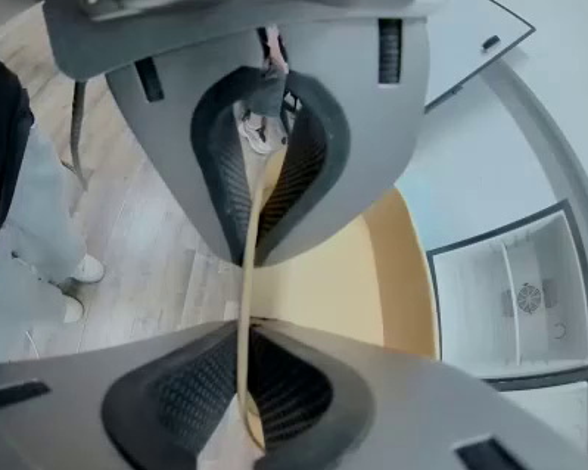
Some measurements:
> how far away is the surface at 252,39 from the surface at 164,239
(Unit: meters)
roughly 1.091 m
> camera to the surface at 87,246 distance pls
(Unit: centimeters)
Roughly 71.7 cm.
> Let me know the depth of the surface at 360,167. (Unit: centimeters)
Roughly 8.7 cm.
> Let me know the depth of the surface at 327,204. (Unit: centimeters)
About 10.0 cm from the camera.
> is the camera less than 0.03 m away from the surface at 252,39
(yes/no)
No
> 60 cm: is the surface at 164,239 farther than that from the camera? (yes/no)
Yes
